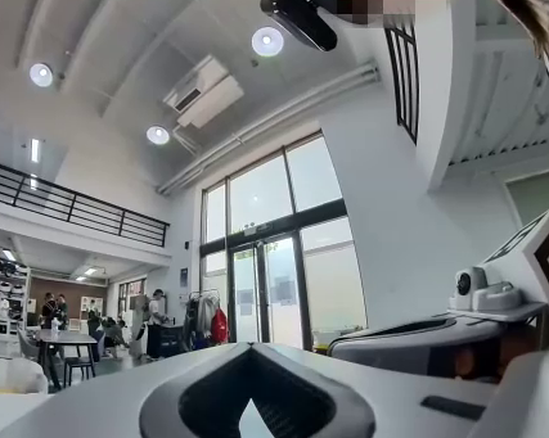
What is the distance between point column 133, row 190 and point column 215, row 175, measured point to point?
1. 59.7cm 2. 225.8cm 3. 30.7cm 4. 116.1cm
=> 2
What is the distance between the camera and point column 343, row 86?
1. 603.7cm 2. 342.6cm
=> 2
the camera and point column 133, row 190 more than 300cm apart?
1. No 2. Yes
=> 2
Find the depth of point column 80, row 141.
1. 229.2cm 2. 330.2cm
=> 2
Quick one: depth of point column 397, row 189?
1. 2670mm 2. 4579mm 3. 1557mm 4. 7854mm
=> 1
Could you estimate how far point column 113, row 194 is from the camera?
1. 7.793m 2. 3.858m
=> 2
